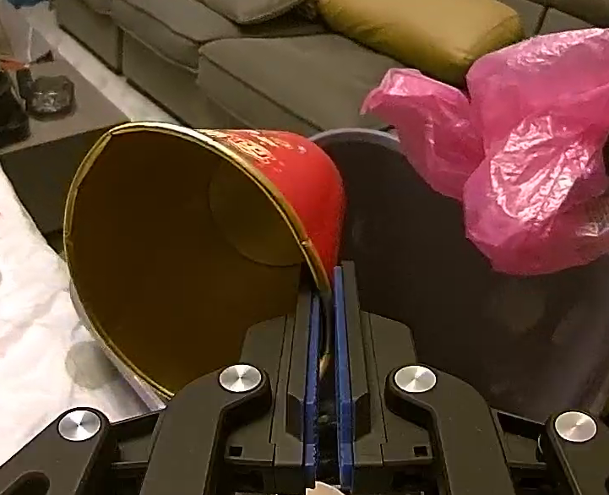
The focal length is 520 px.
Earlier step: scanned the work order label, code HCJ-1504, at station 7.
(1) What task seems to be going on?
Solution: Throwing trash into a bin
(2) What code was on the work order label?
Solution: The work order label's code was HCJ-1504.
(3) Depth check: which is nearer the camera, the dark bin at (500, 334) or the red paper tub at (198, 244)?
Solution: the red paper tub
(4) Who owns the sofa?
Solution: The photo can't show who owns the sofa.
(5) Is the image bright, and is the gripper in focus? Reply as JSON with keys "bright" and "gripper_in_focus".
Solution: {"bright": true, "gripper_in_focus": true}
